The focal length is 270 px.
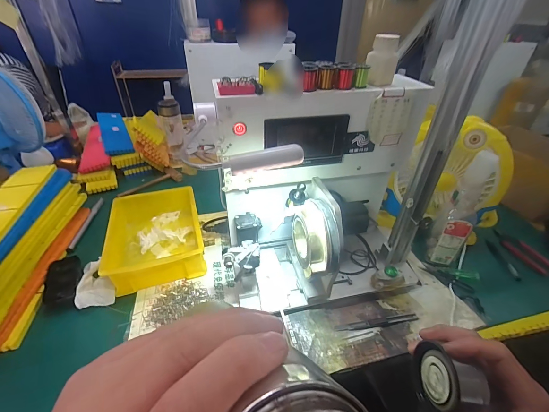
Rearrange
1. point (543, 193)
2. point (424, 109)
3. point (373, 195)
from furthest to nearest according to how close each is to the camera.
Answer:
point (543, 193)
point (373, 195)
point (424, 109)

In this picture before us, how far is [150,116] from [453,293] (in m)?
1.015

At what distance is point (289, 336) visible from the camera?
0.443 metres

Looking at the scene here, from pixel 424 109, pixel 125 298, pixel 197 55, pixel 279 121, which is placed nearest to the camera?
pixel 279 121

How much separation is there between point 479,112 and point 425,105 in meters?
0.922

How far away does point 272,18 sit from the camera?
3.554 feet

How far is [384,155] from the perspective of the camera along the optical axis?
49.4cm

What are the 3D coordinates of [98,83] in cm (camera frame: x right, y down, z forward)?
(-126.1, -87.5, 194.3)

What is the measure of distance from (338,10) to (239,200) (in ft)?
6.897

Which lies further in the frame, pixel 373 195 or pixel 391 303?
pixel 373 195

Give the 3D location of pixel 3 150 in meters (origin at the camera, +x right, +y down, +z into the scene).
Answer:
(-0.655, -0.134, 0.656)

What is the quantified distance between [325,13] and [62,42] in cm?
182.5

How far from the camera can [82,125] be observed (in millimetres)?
1031

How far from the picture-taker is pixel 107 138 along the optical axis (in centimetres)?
87.6

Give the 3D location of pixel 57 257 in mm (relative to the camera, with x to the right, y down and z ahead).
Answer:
(-449, 106, 562)

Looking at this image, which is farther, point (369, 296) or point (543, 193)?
point (543, 193)

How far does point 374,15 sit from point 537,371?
7.445 feet

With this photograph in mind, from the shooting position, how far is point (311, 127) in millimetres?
429

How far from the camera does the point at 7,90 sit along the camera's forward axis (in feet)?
2.011

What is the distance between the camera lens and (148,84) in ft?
6.691

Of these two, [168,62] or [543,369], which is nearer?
[543,369]

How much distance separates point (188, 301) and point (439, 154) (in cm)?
48.2

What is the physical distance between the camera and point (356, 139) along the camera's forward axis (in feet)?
1.505
